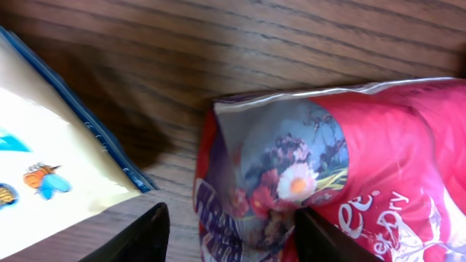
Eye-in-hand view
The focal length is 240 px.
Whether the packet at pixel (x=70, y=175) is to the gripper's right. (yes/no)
No

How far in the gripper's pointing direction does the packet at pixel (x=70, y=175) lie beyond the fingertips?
About 13 millimeters.

